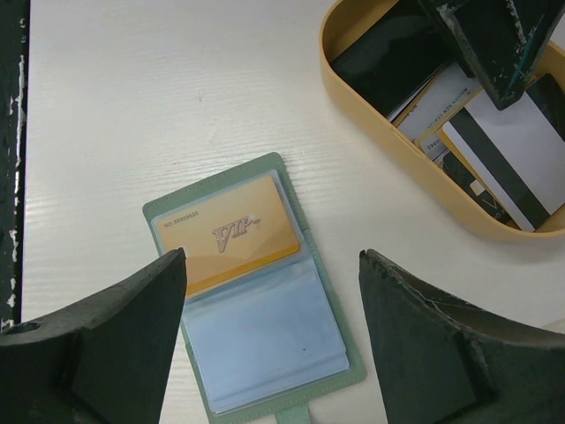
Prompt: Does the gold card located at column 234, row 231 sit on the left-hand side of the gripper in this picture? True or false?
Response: true

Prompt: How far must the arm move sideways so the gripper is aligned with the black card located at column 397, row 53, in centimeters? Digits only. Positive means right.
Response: 8.3

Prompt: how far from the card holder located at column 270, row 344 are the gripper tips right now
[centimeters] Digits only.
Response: 11.3

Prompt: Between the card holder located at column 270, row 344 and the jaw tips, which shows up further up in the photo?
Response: the jaw tips

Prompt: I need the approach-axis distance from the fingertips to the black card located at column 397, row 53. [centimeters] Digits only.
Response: 16.0

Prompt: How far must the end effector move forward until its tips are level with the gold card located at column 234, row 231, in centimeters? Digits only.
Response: 6.9

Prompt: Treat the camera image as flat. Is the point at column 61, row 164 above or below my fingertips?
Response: above

